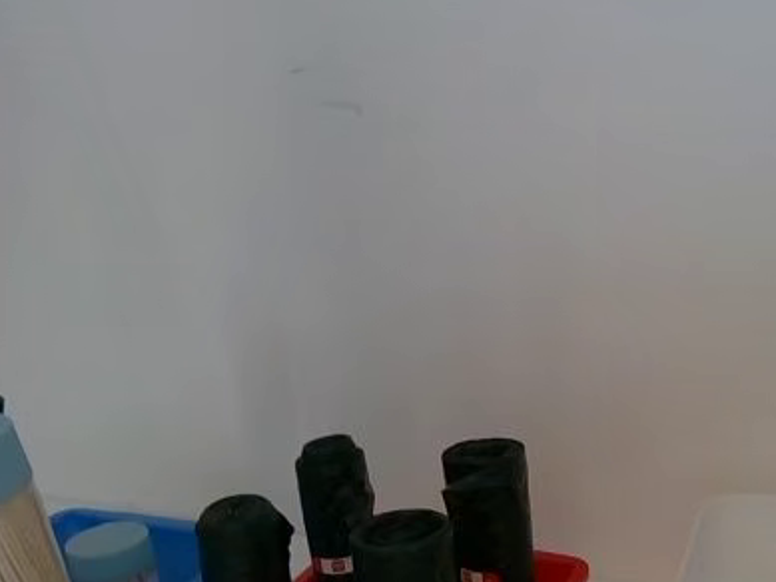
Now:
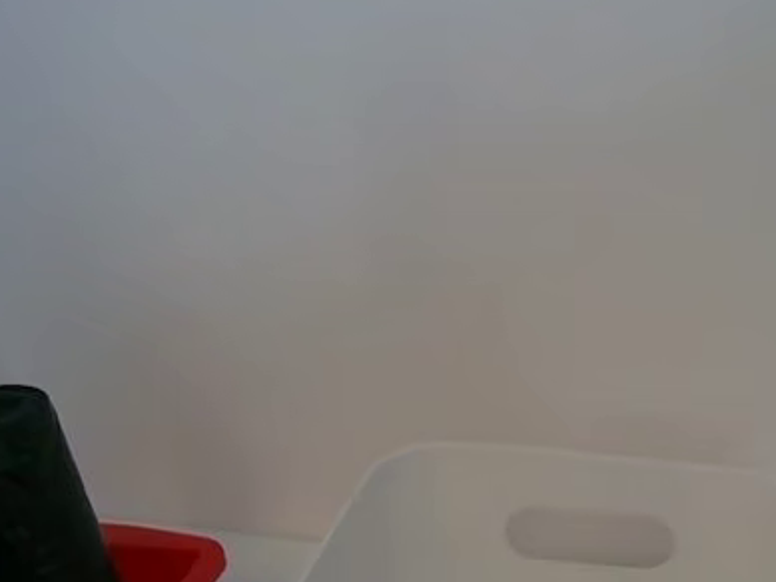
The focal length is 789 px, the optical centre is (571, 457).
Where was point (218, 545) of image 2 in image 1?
[585, 563]
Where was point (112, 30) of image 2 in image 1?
[540, 227]
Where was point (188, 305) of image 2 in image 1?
[552, 402]
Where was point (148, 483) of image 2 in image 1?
hidden
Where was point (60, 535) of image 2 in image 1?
[519, 534]
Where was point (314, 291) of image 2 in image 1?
[644, 392]
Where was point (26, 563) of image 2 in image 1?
[498, 550]
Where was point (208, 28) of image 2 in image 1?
[602, 224]
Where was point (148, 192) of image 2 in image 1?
[540, 325]
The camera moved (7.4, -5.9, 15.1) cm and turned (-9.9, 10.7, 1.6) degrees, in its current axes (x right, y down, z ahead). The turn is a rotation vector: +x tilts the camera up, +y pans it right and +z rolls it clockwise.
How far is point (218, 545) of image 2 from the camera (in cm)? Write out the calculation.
Match in image 1: (585, 563)
Lens distortion: small
With the camera's turn undone = (585, 563) rotated by (9.9, -10.7, -1.6) degrees = (438, 428)
Disparity in x = 438 - 218 = 220 px
Pixels from centre = 438 - 571 = -133 px
Depth = (focal length * move right - pixels from centre * move ahead) / disparity = (789 * 7.4 - (-133) * 15.1) / 220 = (5838.6 - (-2008.3)) / 220 = 7846.9 / 220 = 35.7 cm
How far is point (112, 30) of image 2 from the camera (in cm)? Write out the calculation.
Match in image 1: (540, 227)
Lens distortion: small
With the camera's turn undone = (540, 227) rotated by (9.9, -10.7, -1.6) degrees = (372, 64)
Disparity in x = 372 - 112 = 260 px
Pixels from centre = 372 - 571 = -199 px
Depth = (focal length * move right - pixels from centre * move ahead) / disparity = (789 * 7.4 - (-199) * 15.1) / 260 = (5838.6 - (-3004.9)) / 260 = 8843.5 / 260 = 34.0 cm
